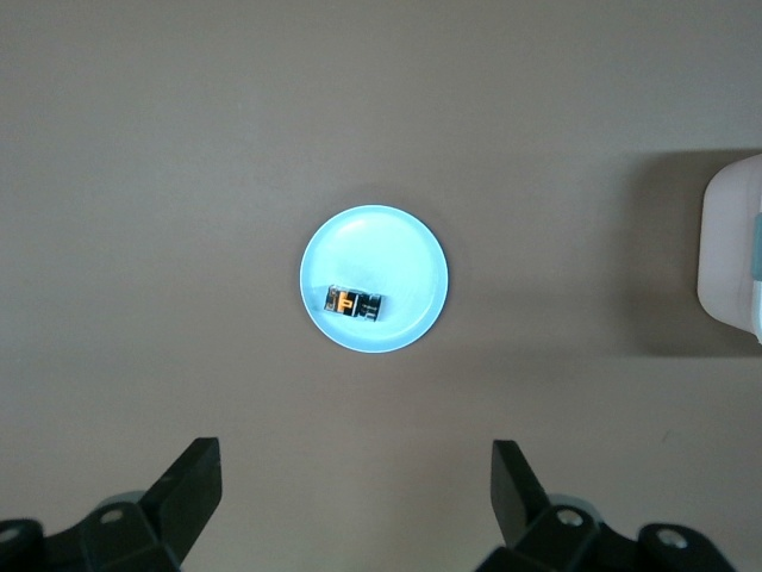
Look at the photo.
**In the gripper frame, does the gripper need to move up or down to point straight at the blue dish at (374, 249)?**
up

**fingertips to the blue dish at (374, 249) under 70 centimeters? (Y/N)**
Y

